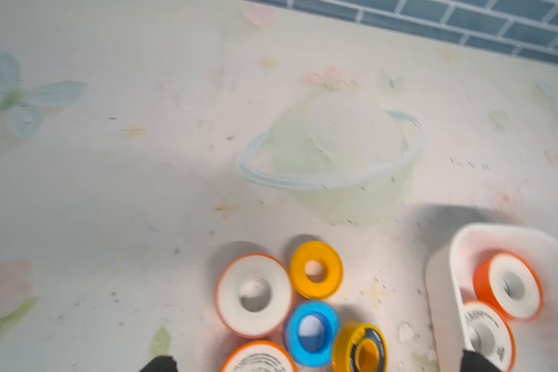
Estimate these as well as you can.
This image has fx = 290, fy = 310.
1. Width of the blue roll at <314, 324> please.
4.9 cm
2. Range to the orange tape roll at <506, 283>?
34.0 cm
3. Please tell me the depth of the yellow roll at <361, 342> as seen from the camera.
27.0 cm
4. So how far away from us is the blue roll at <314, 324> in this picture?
29.0 cm
